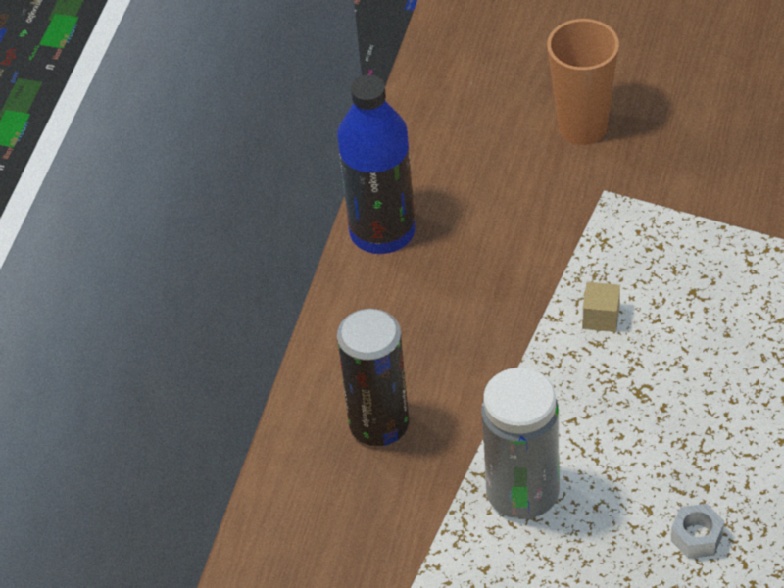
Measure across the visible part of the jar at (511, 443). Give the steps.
Real span ≈ 6.1 cm
Edge pixels: (483, 445), (559, 442)
Span in the image = √((559 - 483)² + (445 - 442)²) = 76 px
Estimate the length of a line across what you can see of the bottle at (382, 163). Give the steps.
Real span ≈ 6.1 cm
Edge pixels: (341, 167), (409, 161)
Span in the image = √((409 - 341)² + (167 - 161)²) = 68 px
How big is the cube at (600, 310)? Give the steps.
Real span ≈ 4.2 cm
Edge pixels: (598, 330), (603, 284)
Span in the image = √((603 - 598)² + (330 - 284)²) = 46 px
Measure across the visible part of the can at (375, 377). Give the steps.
Real span ≈ 5.2 cm
Edge pixels: (343, 381), (404, 374)
Span in the image = √((404 - 343)² + (381 - 374)²) = 61 px
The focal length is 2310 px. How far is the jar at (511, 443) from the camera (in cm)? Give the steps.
Distance from the camera = focal length · real span / span in the image = 2310 · 6.1 / 76 = 185.4 cm
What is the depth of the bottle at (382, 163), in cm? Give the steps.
Distance from the camera = focal length · real span / span in the image = 2310 · 6.1 / 68 = 207.2 cm
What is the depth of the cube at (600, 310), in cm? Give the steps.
Distance from the camera = focal length · real span / span in the image = 2310 · 4.2 / 46 = 210.9 cm
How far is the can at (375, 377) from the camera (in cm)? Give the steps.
Distance from the camera = focal length · real span / span in the image = 2310 · 5.2 / 61 = 196.9 cm
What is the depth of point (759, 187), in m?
2.169
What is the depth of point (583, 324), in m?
2.068
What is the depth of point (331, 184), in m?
2.990
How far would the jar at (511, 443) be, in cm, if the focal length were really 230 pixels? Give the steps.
Distance from the camera = focal length · real span / span in the image = 230 · 6.1 / 76 = 18.5 cm
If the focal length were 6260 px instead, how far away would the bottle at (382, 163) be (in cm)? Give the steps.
Distance from the camera = focal length · real span / span in the image = 6260 · 6.1 / 68 = 561.6 cm
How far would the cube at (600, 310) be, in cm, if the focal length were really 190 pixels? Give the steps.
Distance from the camera = focal length · real span / span in the image = 190 · 4.2 / 46 = 17.3 cm
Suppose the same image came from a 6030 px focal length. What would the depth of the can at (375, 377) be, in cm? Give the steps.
Distance from the camera = focal length · real span / span in the image = 6030 · 5.2 / 61 = 514.0 cm
